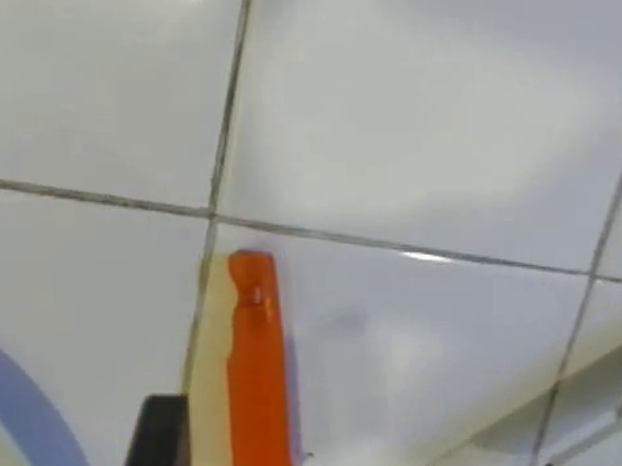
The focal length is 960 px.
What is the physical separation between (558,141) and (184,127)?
0.333 ft

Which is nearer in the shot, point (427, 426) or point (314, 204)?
point (314, 204)

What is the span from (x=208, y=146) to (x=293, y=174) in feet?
0.079

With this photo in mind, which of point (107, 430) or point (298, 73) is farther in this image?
point (107, 430)

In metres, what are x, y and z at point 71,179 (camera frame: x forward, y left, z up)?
(0.255, 0.064, 0.014)

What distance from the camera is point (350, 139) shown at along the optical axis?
10.25 inches

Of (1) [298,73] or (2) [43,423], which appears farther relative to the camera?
(2) [43,423]

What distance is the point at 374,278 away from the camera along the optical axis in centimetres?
27.4

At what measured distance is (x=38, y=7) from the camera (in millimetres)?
241

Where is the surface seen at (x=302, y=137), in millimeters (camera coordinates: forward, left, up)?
(259, 3, 25)

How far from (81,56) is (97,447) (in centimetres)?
11.4

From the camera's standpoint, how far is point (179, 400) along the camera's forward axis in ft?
0.493

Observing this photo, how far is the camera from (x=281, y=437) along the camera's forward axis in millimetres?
272

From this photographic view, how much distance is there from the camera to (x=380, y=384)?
0.284 meters

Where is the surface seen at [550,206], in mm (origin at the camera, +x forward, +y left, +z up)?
(273, -67, 7)

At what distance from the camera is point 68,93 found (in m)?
0.249

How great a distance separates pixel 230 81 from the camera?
252 millimetres

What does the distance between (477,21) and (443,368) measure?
100 millimetres

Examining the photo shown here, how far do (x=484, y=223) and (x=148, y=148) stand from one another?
95 millimetres

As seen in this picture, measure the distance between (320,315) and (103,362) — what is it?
64mm

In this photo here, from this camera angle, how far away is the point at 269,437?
27.1 cm
